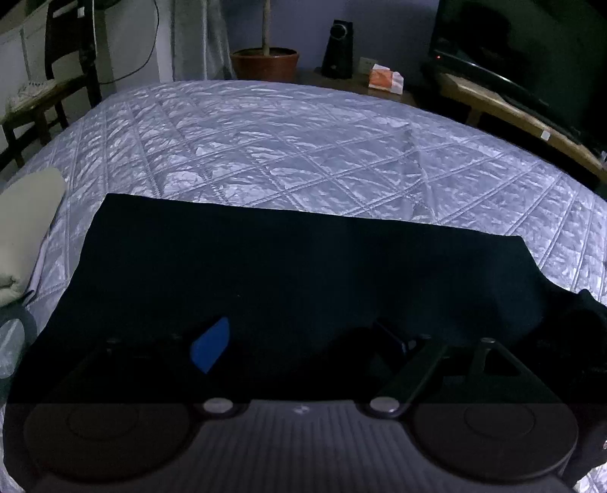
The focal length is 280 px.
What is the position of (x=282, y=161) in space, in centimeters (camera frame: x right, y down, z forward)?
(-1.8, -9.8, 26.9)

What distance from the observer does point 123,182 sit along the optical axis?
242 millimetres

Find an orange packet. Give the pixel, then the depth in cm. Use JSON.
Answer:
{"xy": [385, 78], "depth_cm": 83.2}

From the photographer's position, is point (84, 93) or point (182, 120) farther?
point (84, 93)

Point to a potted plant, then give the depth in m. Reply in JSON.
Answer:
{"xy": [266, 63], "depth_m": 0.751}

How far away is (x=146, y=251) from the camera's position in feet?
0.575

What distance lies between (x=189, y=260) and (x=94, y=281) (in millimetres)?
71

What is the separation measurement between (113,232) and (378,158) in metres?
0.264

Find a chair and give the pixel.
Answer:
[49, 87]

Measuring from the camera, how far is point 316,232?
0.198 m

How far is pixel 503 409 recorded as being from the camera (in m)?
0.046

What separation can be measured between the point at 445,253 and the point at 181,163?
0.257 m

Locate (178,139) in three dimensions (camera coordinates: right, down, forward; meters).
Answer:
(-0.146, -0.144, 0.296)

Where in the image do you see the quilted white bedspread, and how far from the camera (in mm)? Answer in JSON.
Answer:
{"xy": [266, 144], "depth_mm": 291}

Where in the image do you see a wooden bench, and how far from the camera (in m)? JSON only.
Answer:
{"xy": [487, 99], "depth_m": 0.661}

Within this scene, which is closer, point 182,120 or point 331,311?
point 331,311

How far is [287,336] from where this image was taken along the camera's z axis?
14.8 centimetres

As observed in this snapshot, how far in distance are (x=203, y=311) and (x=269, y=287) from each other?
4.0 cm

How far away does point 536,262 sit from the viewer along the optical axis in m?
0.211

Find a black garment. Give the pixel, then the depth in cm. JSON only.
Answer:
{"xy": [296, 273], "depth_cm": 17.4}

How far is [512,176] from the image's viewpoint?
12.50 inches

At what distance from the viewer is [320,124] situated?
13.03 inches

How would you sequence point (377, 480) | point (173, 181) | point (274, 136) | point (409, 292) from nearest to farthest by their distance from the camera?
point (377, 480) → point (409, 292) → point (173, 181) → point (274, 136)
